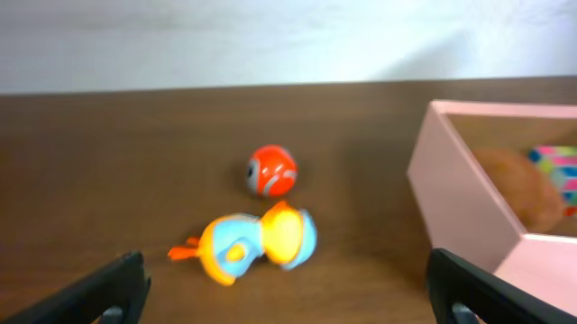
Would you mind estimating how wide the red ball is? Measure in inches. Say it as you would aloud.

two inches

